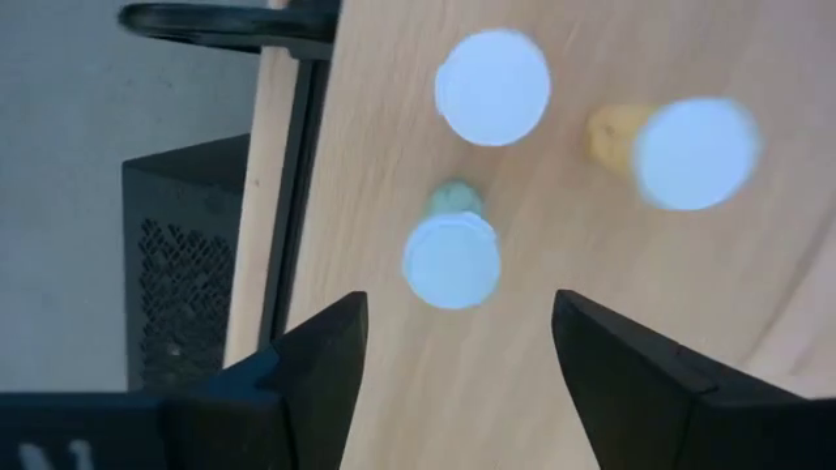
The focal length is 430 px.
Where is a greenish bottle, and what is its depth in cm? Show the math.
Position in the image: (453, 256)
Endpoints: (406, 244), (498, 244)
Size in pixels = 498 - 406 = 92 px
True size ≈ 2.4 cm
Distance = focal length * true size / size in pixels = 430 * 2.4 / 92 = 11.2 cm
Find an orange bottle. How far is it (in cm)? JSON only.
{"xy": [673, 153], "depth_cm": 10.1}
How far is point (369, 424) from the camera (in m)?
0.20
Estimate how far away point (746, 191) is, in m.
0.16
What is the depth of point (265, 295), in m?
0.22
